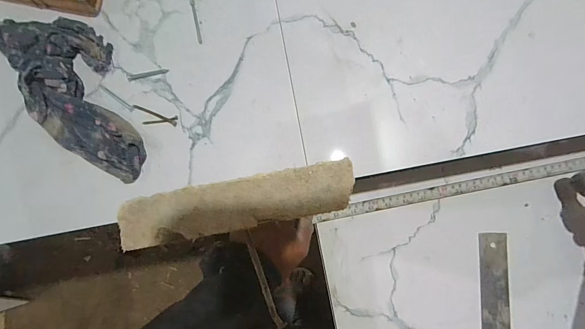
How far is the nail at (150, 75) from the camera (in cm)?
37.4
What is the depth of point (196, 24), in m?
0.375
